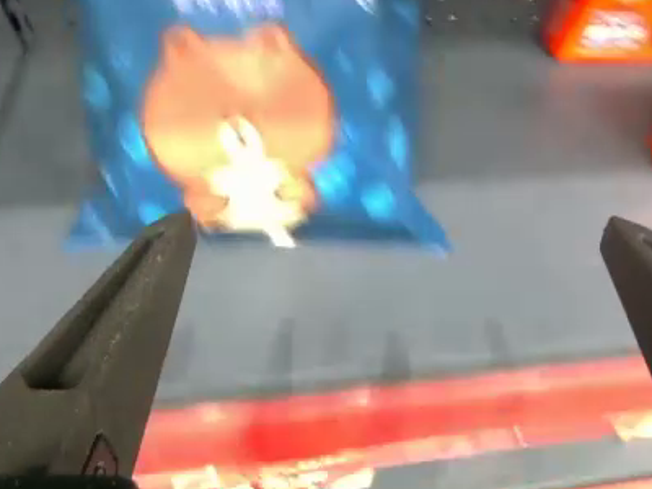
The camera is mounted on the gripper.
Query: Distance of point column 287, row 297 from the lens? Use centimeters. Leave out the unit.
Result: 26.6
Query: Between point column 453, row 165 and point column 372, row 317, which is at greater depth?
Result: point column 453, row 165
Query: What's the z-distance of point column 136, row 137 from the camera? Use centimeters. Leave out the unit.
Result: 22.4
